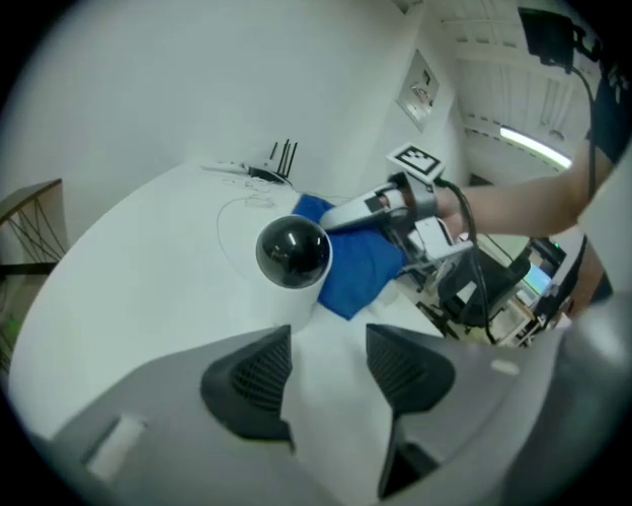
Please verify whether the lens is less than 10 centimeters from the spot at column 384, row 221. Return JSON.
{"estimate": false}
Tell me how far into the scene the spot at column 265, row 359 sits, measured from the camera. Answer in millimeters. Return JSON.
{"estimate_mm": 65}
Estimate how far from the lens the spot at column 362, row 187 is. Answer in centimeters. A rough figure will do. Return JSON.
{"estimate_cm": 105}
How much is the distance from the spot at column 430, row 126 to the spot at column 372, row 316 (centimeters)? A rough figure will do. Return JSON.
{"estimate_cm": 174}
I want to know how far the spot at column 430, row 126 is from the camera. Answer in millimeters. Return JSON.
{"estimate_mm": 930}
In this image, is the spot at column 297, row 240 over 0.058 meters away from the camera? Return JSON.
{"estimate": true}
